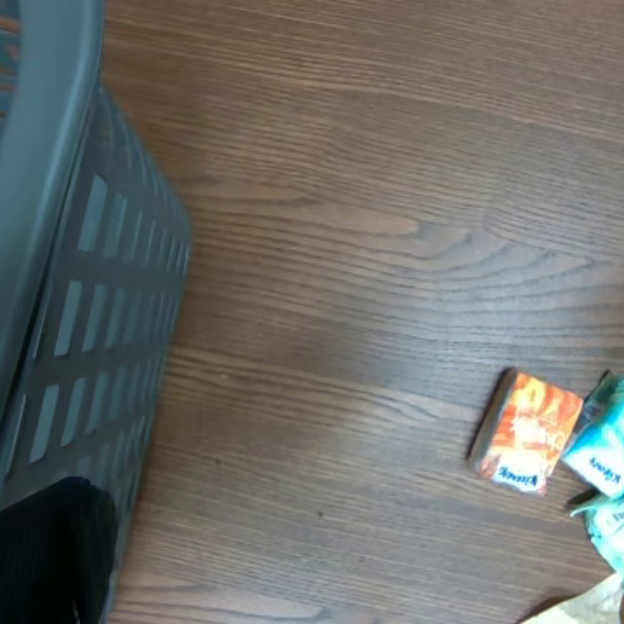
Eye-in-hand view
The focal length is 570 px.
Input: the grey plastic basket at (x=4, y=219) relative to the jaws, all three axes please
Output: 0.076 meters to the left; 0.039 meters up; 0.041 meters forward
